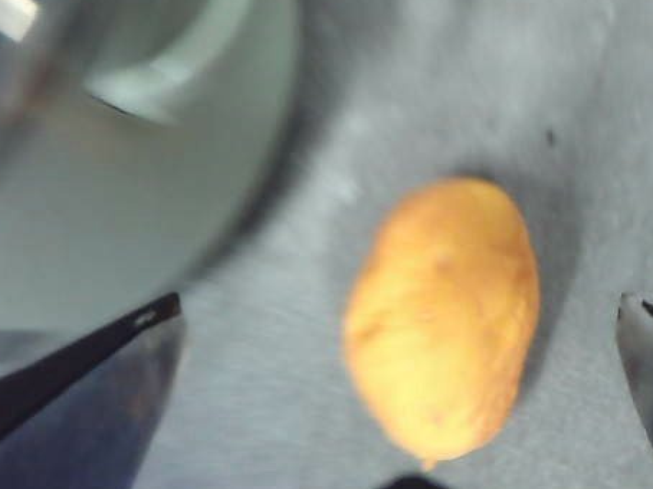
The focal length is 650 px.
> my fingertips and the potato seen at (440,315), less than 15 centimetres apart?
Yes.
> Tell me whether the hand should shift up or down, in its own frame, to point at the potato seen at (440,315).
Down.
